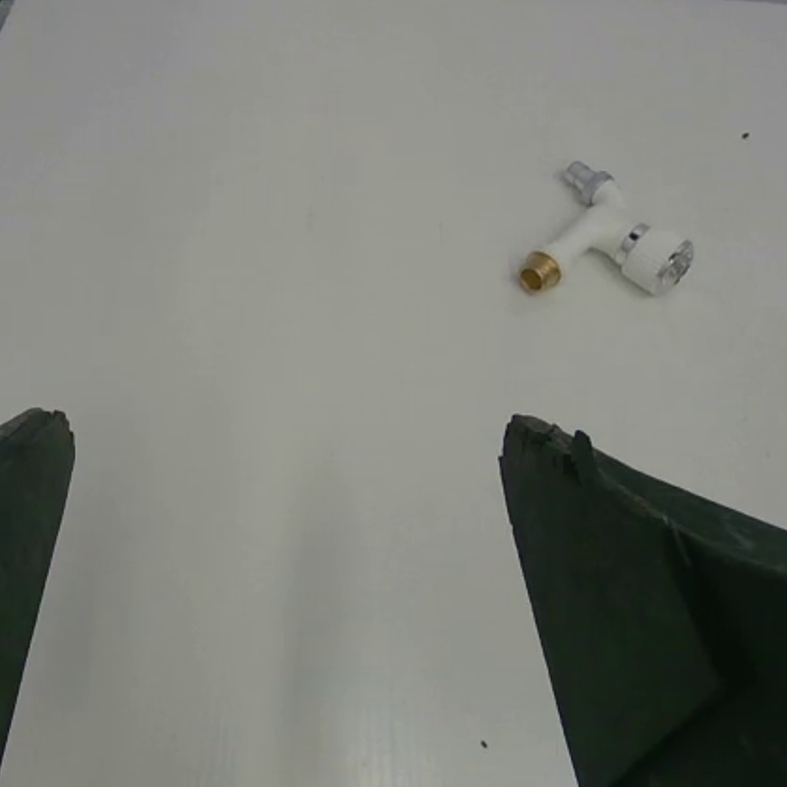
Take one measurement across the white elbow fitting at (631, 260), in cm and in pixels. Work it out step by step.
Real size: about 7.3 cm
Endpoints: (565, 231), (679, 281)
Size in the image = sqrt((679 - 565)^2 + (281 - 231)^2) = 124 px
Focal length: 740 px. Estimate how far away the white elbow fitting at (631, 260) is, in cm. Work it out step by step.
Depth = focal length * real size / size in the image = 740 * 7.3 / 124 = 43.6 cm
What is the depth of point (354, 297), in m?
0.448
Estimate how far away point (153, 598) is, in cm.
35.0
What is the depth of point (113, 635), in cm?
34.0
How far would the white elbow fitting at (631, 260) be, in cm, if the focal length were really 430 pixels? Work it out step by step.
Depth = focal length * real size / size in the image = 430 * 7.3 / 124 = 25.3 cm
